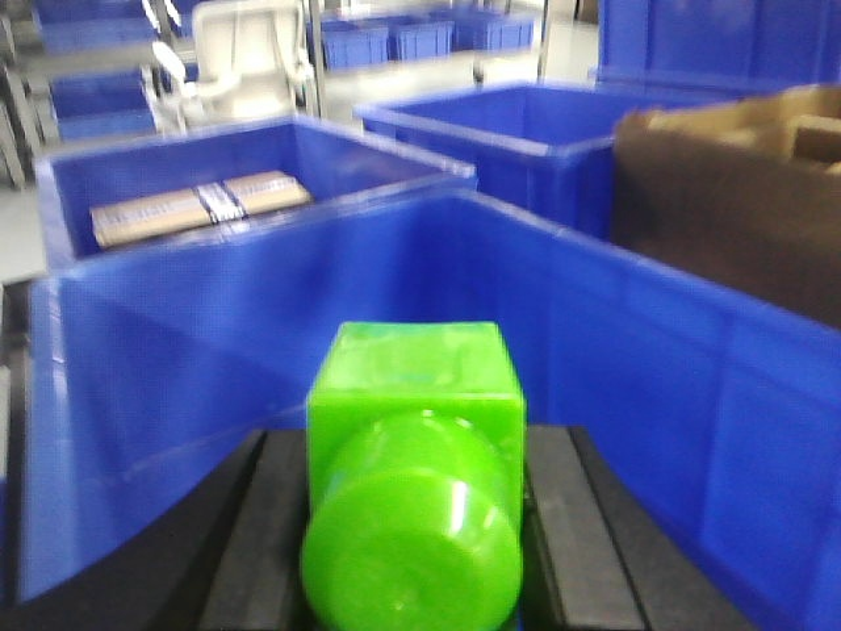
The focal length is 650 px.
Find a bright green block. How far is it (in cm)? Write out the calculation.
Location: (414, 435)
Edges: (308, 476), (523, 476)
Size in the image = 523 - 308 = 215 px
Physical size ~ 3.1 cm
Distance = focal length * physical size / size in the image = 650 * 3.1 / 215 = 9.4 cm
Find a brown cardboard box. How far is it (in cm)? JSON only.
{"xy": [735, 199], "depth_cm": 52.2}
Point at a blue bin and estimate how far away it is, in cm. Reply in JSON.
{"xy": [197, 356], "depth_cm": 48.7}
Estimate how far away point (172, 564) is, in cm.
7.3
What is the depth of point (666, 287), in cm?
36.6
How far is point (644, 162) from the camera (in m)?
0.607
